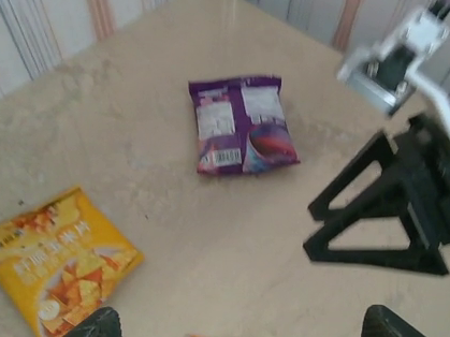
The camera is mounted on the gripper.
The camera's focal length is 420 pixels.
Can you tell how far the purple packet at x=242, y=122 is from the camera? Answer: 55.6 cm
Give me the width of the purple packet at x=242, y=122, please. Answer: 11.7 cm
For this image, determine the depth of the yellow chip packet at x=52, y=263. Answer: 45.1 cm
